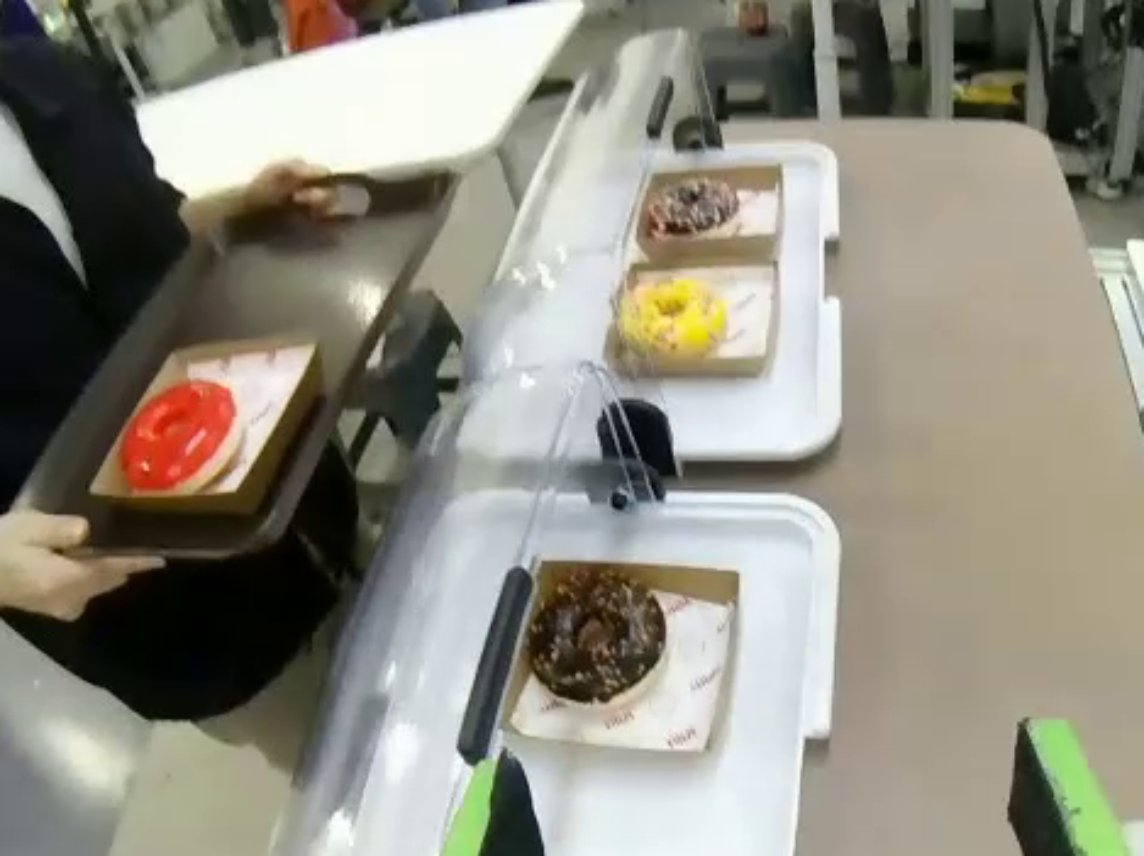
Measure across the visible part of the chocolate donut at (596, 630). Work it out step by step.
Real size ≈ 8.9 cm
Edges: (566, 699), (626, 579)
Size in pixels = √((626 - 566)² + (699 - 579)²) = 134 px
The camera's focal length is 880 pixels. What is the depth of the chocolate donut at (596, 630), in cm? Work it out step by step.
Distance = focal length × real size / size in pixels = 880 × 8.9 / 134 = 58.4 cm
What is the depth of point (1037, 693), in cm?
53.2
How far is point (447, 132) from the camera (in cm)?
114.3
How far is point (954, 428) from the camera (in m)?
0.676
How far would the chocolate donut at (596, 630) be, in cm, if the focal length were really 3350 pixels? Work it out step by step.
Distance = focal length × real size / size in pixels = 3350 × 8.9 / 134 = 222.5 cm
